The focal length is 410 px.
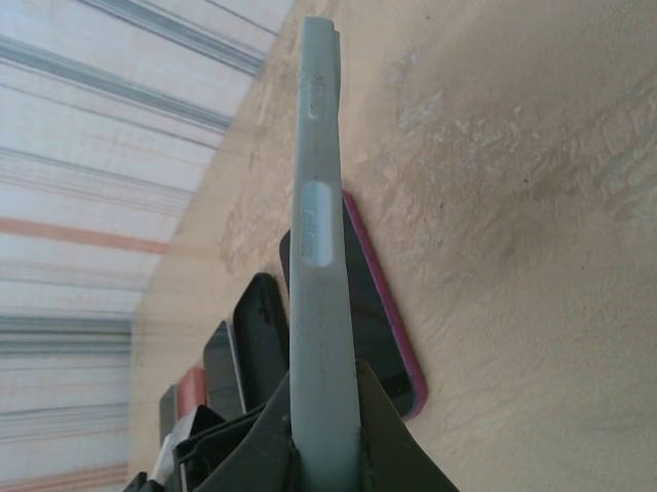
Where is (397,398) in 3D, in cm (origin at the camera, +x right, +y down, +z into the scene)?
(3.5, 7.6, 19.8)

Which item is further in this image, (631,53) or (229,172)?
(229,172)

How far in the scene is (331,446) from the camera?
62 mm

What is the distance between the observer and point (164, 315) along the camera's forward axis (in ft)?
1.97

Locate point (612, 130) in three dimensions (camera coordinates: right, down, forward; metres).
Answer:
(0.102, -0.040, 0.142)

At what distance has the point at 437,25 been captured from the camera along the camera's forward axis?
221mm

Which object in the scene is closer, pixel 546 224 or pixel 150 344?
pixel 546 224

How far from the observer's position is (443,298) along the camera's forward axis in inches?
7.53

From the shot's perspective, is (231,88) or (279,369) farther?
(231,88)

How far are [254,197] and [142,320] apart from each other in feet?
1.52

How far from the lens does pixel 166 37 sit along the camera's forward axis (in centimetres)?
38.6

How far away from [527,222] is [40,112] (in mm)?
477

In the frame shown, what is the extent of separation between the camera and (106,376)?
774 millimetres

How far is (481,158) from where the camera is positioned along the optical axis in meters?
0.18

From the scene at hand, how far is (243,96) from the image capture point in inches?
17.97

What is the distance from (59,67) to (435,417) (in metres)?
0.45

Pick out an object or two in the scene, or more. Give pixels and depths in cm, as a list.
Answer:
- pale blue case (316, 205): 8.3 cm

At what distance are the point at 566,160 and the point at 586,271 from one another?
43mm
